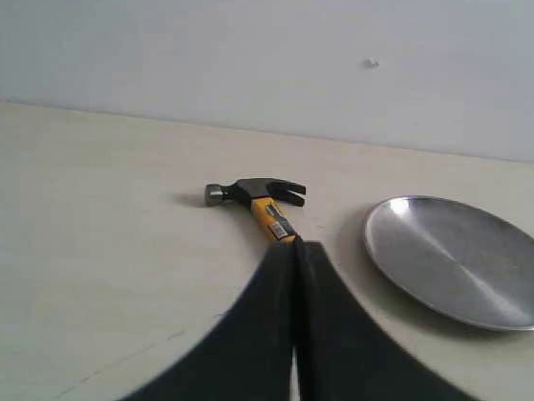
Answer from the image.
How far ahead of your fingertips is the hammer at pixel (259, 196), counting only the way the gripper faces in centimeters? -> 34.7 cm forward.
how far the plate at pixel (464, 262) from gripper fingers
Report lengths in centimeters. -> 41.2 cm from the fingertips.
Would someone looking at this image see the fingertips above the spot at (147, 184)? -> No.
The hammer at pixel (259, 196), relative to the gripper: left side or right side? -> Hmm, left.
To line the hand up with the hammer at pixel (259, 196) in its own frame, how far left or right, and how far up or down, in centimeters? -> It's 3.8 cm left and 14.8 cm down.
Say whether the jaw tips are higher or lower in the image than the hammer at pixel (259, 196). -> In the image, the jaw tips appear lower than the hammer at pixel (259, 196).
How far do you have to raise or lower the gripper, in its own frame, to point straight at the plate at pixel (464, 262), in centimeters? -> It's 20.5 cm down.
